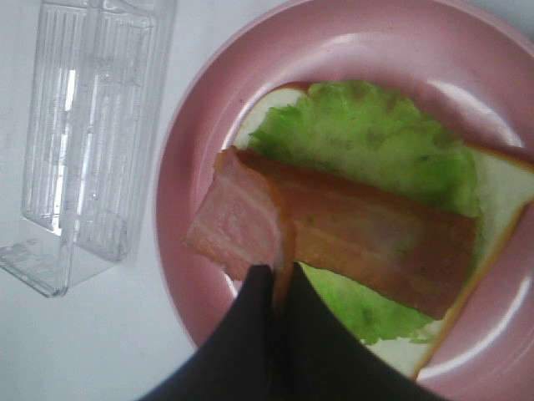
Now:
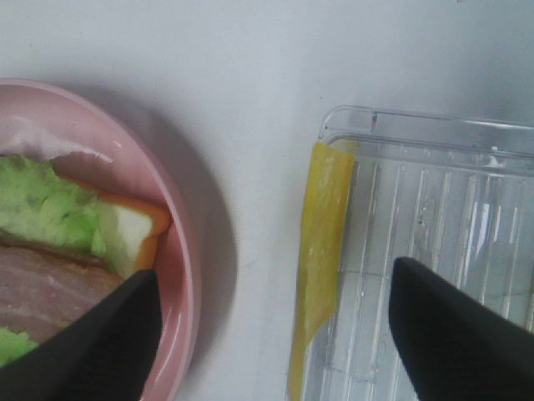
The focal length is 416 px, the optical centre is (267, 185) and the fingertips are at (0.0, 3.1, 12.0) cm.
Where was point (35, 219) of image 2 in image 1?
[372, 158]
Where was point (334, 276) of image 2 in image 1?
out of view
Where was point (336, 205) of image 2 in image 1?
out of view
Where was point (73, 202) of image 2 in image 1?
[429, 143]
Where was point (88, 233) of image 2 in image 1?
[449, 184]
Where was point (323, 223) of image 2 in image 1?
out of view
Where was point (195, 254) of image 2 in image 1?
out of view
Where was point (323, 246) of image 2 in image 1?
out of view
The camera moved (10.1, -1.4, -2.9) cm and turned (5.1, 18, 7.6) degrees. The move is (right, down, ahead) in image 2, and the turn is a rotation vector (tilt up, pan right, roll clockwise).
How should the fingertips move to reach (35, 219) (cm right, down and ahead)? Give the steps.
In image 1: (372, 158)
Lens distortion: small
With the camera's turn undone = (372, 158) rotated by (-5.1, -18, -7.6) degrees = (237, 191)
Shift in x = 237 - 35 = 202 px
Pixels from centre = 237 - 267 = -30 px
Depth = (focal length × move right - pixels from centre × move ahead) / shift = (416 × 10.1 - (-30) × (-2.9)) / 202 = (4201.6 - 87) / 202 = 4114.6 / 202 = 20.4 cm
Right of the camera = (x - centre x) × depth / focal length = (35 - 267) × 20.4 / 416 = -11.4 cm
Down from the camera = (y - centre y) × depth / focal length = (219 - 185) × 20.4 / 416 = 1.7 cm
From the fingertips = (right, down, depth) - fingertips = (-11.4, 1.7, 20.4) - (0.0, 3.1, 12.0) = (-11.4, -1.4, 8.4) cm
Between the fingers? no
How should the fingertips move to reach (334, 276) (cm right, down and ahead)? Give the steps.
In image 1: out of view, so can't triangulate
Depth by eye ≈ 19.5 cm
Right of the camera = (x - centre x) × depth / focal length = (334 - 267) × 19.5 / 416 = 3.1 cm
Down from the camera = (y - centre y) × depth / focal length = (276 - 185) × 19.5 / 416 = 4.3 cm
From the fingertips = (right, down, depth) - fingertips = (3.1, 4.3, 19.5) - (0.0, 3.1, 12.0) = (3.1, 1.2, 7.5) cm
Between the fingers? no
